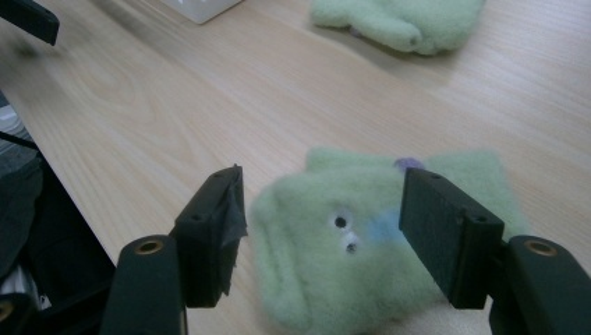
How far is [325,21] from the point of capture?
0.230m

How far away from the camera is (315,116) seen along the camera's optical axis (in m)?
0.182

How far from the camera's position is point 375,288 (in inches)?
5.01

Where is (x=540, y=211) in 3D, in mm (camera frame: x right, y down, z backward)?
(110, 20, -135)

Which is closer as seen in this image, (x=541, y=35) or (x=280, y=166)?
(x=280, y=166)

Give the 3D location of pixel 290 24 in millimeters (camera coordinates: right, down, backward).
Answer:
(-3, -111, -234)

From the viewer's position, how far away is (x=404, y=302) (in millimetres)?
123

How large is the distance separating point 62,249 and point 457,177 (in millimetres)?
291

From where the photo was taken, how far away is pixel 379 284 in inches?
5.03

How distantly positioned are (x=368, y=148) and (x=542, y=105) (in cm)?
9.8

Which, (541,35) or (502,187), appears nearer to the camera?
(502,187)

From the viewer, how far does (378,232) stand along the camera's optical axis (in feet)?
0.458

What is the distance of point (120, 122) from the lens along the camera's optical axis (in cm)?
20.3

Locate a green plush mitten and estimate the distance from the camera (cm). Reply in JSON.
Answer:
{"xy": [363, 251], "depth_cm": 13.6}

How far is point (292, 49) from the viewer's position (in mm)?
219

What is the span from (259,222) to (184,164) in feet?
0.203

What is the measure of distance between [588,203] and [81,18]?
39.6 cm

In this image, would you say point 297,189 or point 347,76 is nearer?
point 297,189
